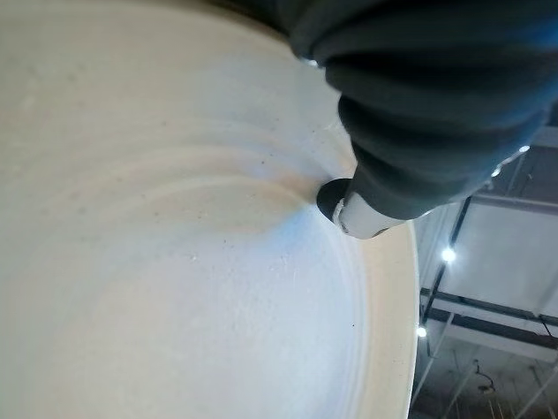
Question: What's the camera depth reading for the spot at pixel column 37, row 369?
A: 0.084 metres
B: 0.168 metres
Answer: A

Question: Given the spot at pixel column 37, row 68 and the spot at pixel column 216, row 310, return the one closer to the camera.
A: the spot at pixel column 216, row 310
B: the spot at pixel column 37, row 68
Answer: B

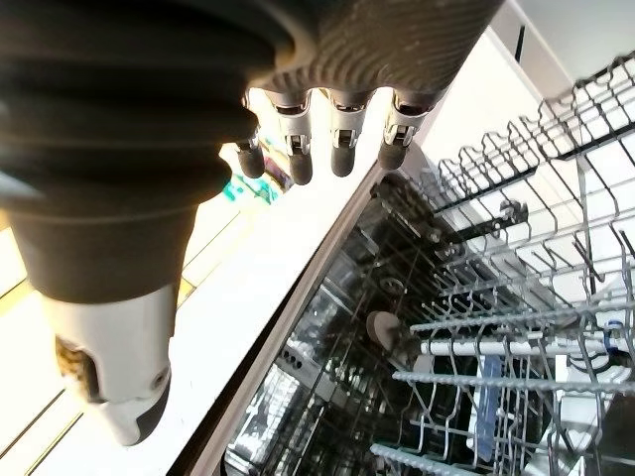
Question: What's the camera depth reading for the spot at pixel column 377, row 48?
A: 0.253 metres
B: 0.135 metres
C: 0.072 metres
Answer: C

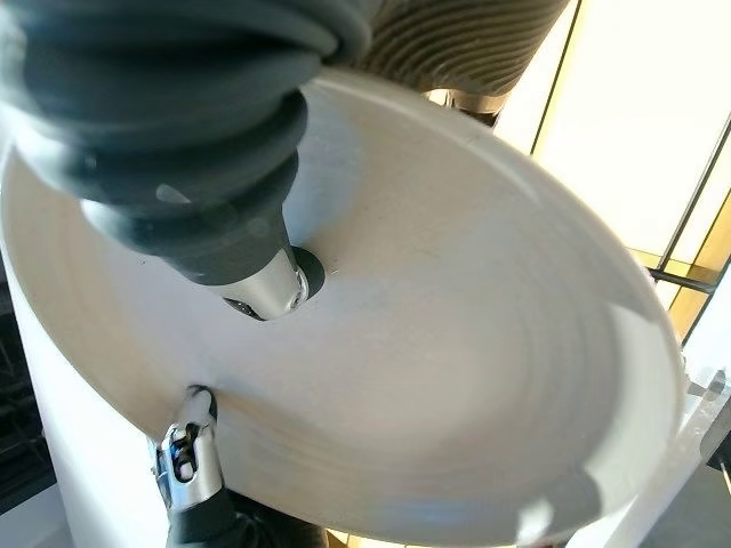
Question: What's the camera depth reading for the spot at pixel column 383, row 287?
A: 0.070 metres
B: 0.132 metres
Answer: B

